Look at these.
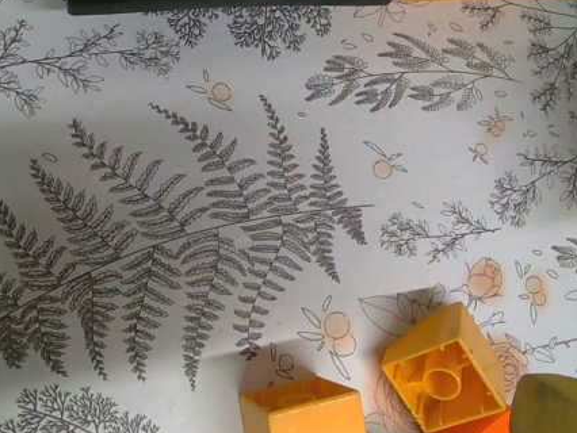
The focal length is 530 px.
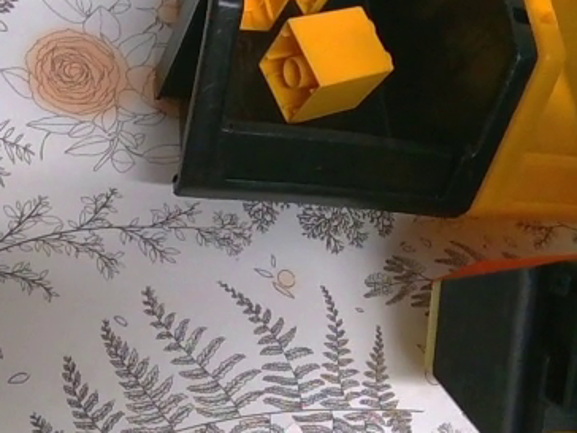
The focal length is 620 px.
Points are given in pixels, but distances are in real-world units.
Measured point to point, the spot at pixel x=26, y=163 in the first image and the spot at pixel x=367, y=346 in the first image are 14.3 cm apart.
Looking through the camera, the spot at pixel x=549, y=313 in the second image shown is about 19.3 cm away.
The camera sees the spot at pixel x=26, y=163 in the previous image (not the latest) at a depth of 17.2 cm.
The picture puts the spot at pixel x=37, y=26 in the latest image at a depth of 24.0 cm.
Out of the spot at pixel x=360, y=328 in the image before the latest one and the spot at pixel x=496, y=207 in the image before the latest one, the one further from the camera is the spot at pixel x=496, y=207 in the image before the latest one.
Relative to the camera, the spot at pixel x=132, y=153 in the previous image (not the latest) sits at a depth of 18.5 cm.
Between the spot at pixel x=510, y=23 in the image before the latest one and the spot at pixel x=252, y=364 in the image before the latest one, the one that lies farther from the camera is the spot at pixel x=510, y=23 in the image before the latest one.
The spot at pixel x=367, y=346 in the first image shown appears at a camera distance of 20.9 cm.
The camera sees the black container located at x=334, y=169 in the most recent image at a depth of 22.7 cm.
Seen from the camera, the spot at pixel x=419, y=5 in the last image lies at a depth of 27.2 cm.
